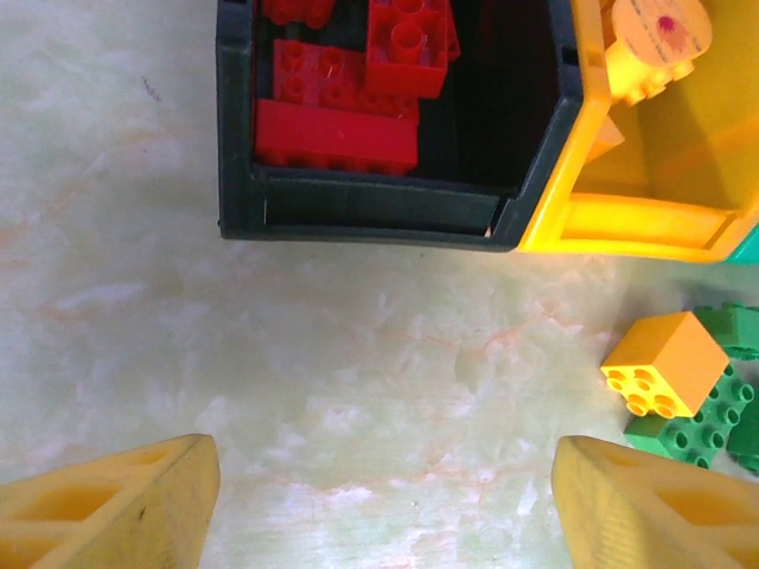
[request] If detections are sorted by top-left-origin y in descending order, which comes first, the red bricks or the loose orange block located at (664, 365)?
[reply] the loose orange block
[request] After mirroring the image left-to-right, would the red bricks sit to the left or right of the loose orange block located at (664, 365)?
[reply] right
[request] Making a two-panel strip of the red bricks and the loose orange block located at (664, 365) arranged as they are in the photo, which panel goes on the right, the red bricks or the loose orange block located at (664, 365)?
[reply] the loose orange block
